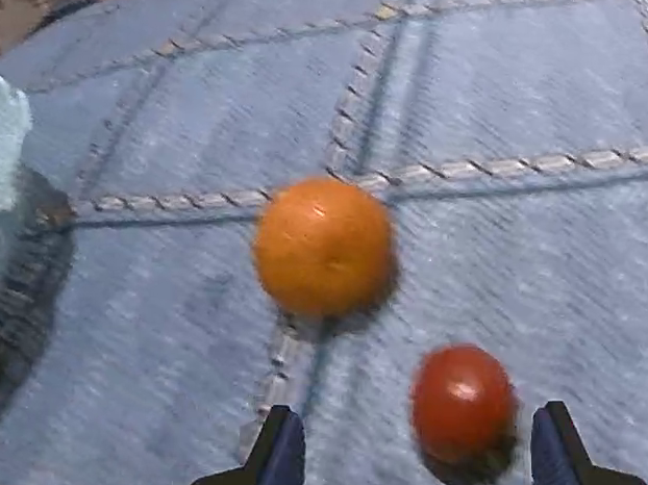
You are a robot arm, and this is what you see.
[request] Which side of the red tomato seen at x=460, y=394, left or right in the image, would need padding to protect it from a sideways knock against the oval orange fruit seen at x=321, y=234?
[a] right [b] left
[reply] [b]
[request] Would the red tomato seen at x=460, y=394 have to move leftward in the picture to reach its centre?
[a] yes [b] no
[reply] [a]
